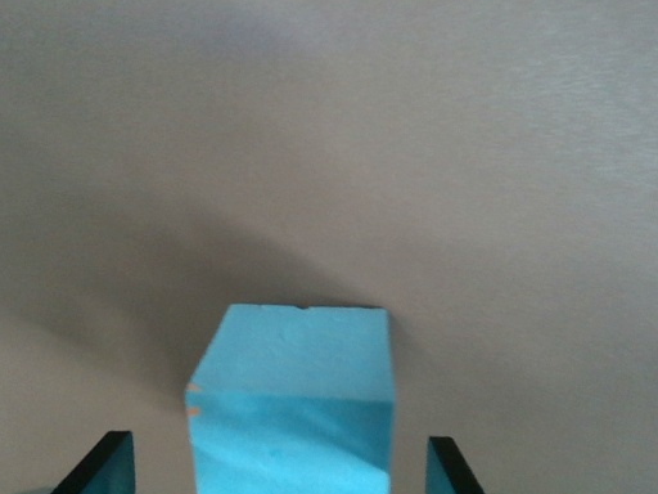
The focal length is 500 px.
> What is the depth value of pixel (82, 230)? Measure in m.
0.19 m
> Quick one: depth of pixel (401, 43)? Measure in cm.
16 cm
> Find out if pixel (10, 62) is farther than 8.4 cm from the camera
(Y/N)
Y
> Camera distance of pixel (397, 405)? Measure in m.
0.20 m
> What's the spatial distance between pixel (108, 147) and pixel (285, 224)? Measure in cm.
7 cm
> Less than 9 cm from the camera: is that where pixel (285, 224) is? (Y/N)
N
